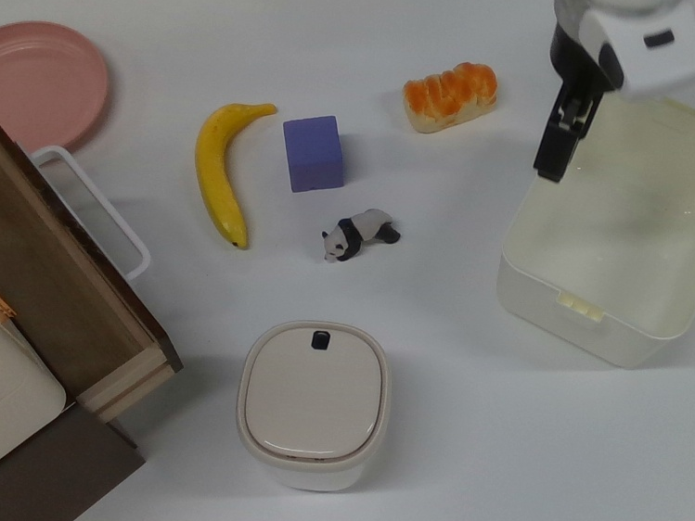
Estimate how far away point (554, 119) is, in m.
0.658
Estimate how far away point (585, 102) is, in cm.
66.5
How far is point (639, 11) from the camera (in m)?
0.563
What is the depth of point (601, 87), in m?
0.648
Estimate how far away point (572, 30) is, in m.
0.602
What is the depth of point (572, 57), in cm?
63.2
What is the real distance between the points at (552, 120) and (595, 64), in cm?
5.5
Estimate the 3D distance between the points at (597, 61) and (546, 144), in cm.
8.2
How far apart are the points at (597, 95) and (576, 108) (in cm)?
2.8
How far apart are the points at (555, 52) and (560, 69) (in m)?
0.014
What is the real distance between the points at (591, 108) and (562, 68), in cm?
5.5
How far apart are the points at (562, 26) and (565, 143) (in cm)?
9.2
